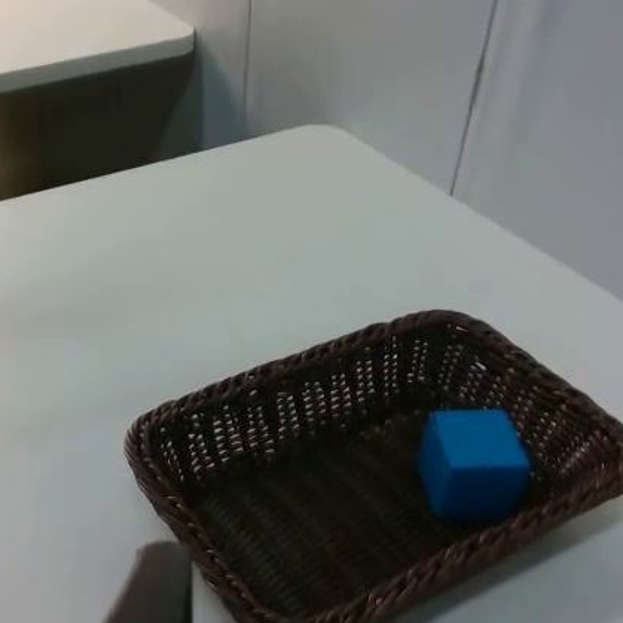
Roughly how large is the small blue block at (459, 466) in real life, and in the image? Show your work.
Real size ≈ 7.4 cm
Edges: (418, 466), (530, 466)
Size in pixels = 530 - 418 = 112 px
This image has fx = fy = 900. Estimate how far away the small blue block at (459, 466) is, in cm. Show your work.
Distance = focal length × real size / size in pixels = 900 × 7.4 / 112 = 59.5 cm
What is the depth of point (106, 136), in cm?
164.4
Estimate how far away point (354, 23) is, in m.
1.007
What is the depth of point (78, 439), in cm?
66.2
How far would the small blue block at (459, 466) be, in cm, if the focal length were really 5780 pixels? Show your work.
Distance = focal length × real size / size in pixels = 5780 × 7.4 / 112 = 381.9 cm
